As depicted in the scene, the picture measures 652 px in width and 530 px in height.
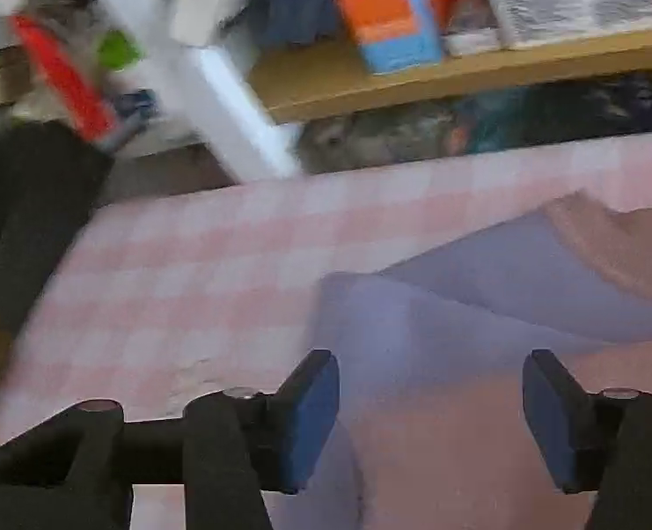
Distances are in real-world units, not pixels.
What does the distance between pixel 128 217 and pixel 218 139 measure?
0.13 metres

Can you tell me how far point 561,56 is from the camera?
0.31 m

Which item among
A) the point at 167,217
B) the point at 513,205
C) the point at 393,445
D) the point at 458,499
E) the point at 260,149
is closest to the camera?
the point at 458,499

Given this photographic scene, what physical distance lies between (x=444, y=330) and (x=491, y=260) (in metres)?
0.04

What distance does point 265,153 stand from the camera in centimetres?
42.4

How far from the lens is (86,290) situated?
46.8 cm

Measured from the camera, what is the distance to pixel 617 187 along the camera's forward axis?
0.29 m

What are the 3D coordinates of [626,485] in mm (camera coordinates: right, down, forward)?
(34, 26, 67)

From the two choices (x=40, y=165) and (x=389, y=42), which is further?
(x=40, y=165)

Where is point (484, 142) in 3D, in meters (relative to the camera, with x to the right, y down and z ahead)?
(0.101, -0.079, 0.409)

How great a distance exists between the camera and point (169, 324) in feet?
1.29

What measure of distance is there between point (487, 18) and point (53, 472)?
1.074 ft

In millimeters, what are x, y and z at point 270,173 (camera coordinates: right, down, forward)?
(-38, -60, 438)

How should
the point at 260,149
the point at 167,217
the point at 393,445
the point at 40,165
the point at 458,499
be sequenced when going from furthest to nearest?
the point at 40,165, the point at 167,217, the point at 260,149, the point at 393,445, the point at 458,499

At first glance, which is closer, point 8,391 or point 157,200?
point 8,391

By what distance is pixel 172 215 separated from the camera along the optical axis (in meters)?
0.47

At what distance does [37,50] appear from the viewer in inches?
17.40

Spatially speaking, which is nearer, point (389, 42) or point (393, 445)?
point (393, 445)

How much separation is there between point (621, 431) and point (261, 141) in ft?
1.20

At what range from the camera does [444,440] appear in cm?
23.4

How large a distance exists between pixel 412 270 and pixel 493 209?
2.29 inches

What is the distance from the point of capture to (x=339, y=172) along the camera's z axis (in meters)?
0.45

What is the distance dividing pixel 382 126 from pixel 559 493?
301mm
